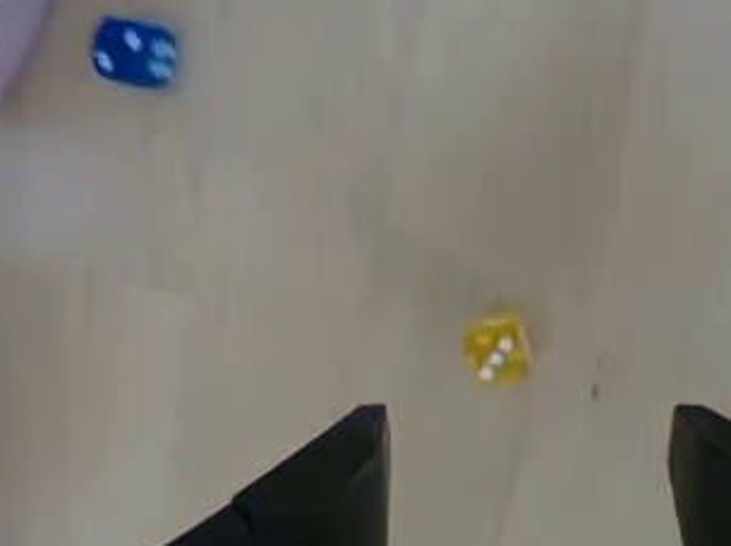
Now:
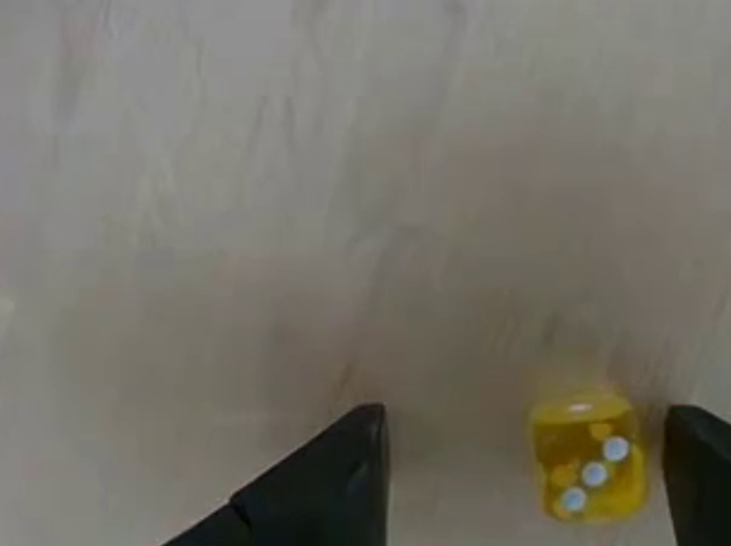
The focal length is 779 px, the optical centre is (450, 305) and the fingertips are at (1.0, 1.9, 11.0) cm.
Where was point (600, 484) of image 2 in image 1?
[500, 364]
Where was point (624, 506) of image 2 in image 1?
[516, 377]
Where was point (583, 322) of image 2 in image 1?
[494, 281]
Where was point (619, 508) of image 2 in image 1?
[514, 379]
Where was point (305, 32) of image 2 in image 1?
[313, 129]
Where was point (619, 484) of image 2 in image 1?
[512, 364]
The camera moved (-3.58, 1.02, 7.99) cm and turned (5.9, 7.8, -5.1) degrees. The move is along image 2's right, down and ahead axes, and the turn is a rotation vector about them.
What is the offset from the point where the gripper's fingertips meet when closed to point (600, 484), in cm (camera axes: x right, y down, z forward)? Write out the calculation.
Match in image 1: (500, 364)
Lens distortion: small
Without the rotation = (500, 364) rotated by (-5.9, -7.8, 5.1) degrees = (385, 445)
Shift in x = 385 - 600 = -215 px
Pixels from centre = 385 - 450 = -65 px
Depth = (focal length · move right - pixels from centre · move ahead) / shift = (779 · (-3.58) - (-65) · 7.99) / (-215) = (-2788.82 - (-519.35)) / (-215) = -2269.47 / (-215) = 10.6 cm
Right of the camera = (x - centre x) · depth / focal length = (600 - 450) · 10.6 / 779 = 2.0 cm
Down from the camera = (y - centre y) · depth / focal length = (484 - 305) · 10.6 / 779 = 2.4 cm
From the fingertips = (right, down, depth) - fingertips = (2.0, 2.4, 10.6) - (1.0, 1.9, 11.0) = (1.0, 0.5, -0.4) cm
If I closed now, would that point be between the fingertips? yes
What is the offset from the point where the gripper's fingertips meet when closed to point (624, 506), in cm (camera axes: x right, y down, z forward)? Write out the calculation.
Match in image 1: (516, 377)
Lens distortion: small
Without the rotation = (516, 377) rotated by (-5.9, -7.8, 5.1) degrees = (400, 460)
Shift in x = 400 - 624 = -224 px
Pixels from centre = 400 - 450 = -50 px
Depth = (focal length · move right - pixels from centre · move ahead) / shift = (779 · (-3.58) - (-50) · 7.99) / (-224) = (-2788.82 - (-399.5)) / (-224) = -2389.32 / (-224) = 10.7 cm
Right of the camera = (x - centre x) · depth / focal length = (624 - 450) · 10.7 / 779 = 2.4 cm
Down from the camera = (y - centre y) · depth / focal length = (506 - 305) · 10.7 / 779 = 2.8 cm
From the fingertips = (right, down, depth) - fingertips = (2.4, 2.8, 10.7) - (1.0, 1.9, 11.0) = (1.4, 0.9, -0.3) cm
If I closed now, would that point be between the fingertips? yes
